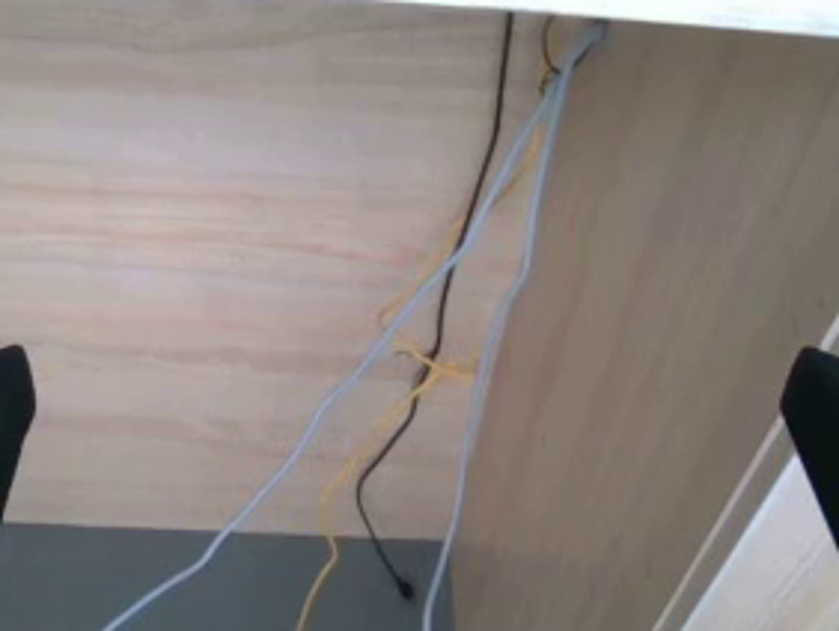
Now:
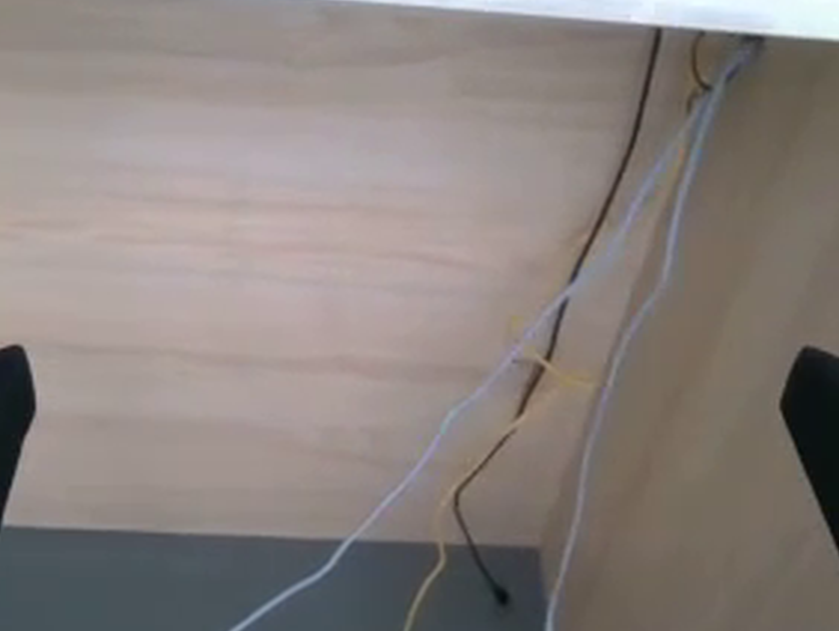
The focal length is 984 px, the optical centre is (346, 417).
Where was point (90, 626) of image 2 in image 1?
out of view
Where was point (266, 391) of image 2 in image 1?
[154, 382]
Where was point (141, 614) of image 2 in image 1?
[39, 606]
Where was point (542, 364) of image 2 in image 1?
[418, 355]
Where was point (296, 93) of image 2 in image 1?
[148, 79]
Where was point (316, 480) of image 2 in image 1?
[216, 472]
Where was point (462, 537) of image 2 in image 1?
[365, 530]
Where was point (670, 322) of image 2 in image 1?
[538, 313]
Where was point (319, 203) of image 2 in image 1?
[185, 191]
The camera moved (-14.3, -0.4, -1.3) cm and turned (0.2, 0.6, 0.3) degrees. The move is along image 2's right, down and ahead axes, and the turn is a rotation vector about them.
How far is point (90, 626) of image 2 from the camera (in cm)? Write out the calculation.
Same point in image 1: out of view, so can't triangulate
Estimated depth ≈ 126.7 cm
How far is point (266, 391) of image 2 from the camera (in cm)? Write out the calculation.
Same point in image 1: (154, 382)
Lens distortion: small
With the camera's turn undone = (154, 382) rotated by (-0.2, -0.6, -0.3) degrees = (143, 386)
Parallax in x = 143 - 266 = -123 px
Pixels from centre = 143 - 346 = -203 px
Depth = (focal length · move right - pixels from centre · move ahead) / parallax = (984 · (-14.3) - (-203) · (-1.3)) / (-123) = (-14071.2 - 263.9) / (-123) = -14335.1 / (-123) = 116.5 cm
